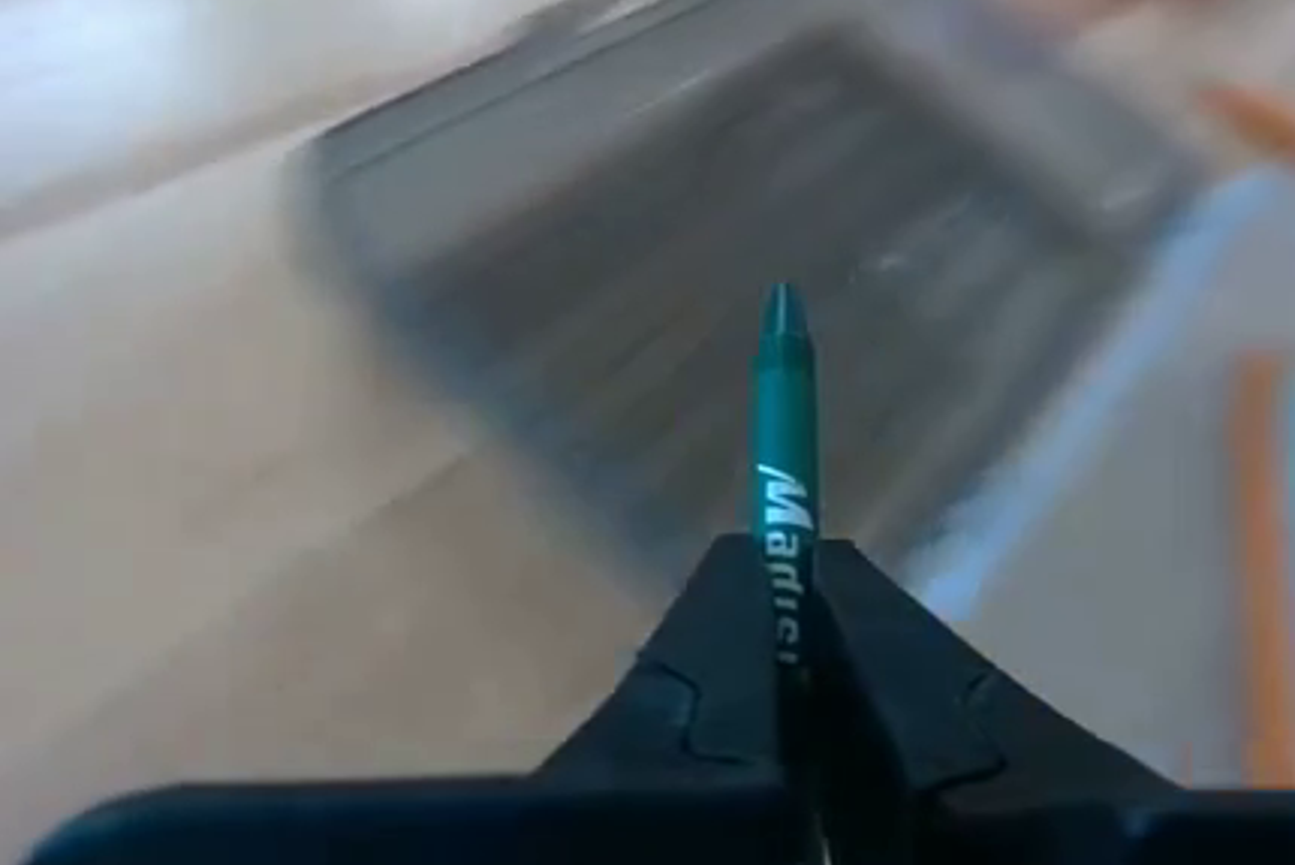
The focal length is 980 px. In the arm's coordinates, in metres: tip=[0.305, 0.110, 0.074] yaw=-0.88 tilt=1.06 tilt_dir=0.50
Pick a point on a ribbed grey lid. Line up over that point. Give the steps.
Ribbed grey lid: pixel (742, 236)
Going straight down, the gripper lands at: (637, 799)
Gap right in the picture ≈ 0.016 m
Gap up in the picture ≈ 0.136 m
Picture right, in the arm's axes = (cos(yaw), sin(yaw)) = (cos(-0.88), sin(-0.88)) = (0.637, -0.771)
Picture up, in the arm's axes = (-sin(yaw), cos(yaw)) = (0.771, 0.637)
Move = gap right · picture right + gap up · picture up = 0.016 · (0.637, -0.771) + 0.136 · (0.771, 0.637) = (0.115, 0.074) m
New position = tip + move = (0.305, 0.110) + (0.115, 0.074) = (0.420, 0.184) m
Length of the move = √(0.115² + 0.074²) = 0.137 m
Lined up before the move (within 0.02 m)? 0.137 ≥ 0.02, so no
